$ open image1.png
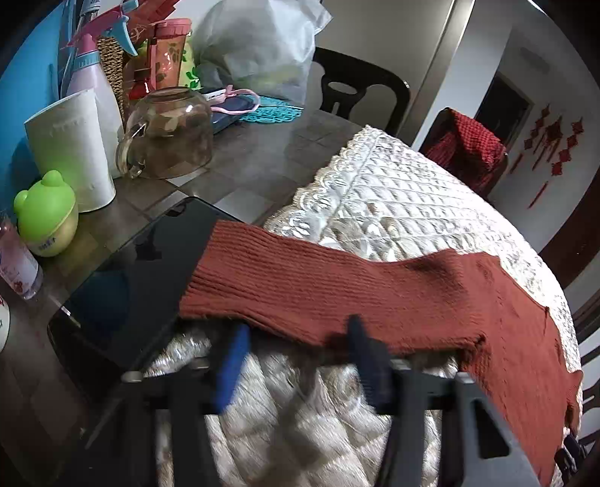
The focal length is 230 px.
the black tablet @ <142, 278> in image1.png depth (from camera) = 116 mm
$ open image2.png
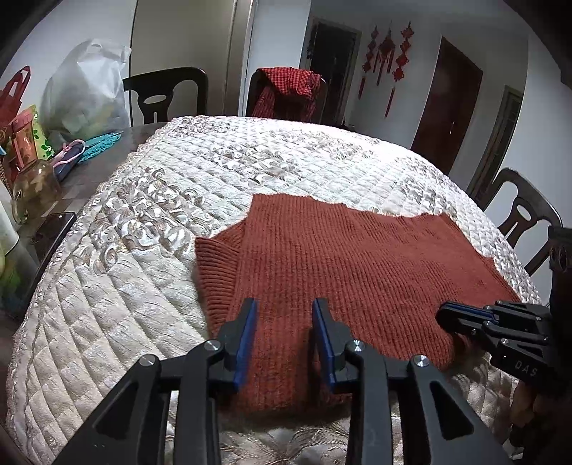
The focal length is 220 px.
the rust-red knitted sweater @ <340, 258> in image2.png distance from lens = 175 mm
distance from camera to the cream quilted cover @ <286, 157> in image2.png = 362 mm
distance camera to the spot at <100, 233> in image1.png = 138 mm
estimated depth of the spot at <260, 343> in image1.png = 118 mm
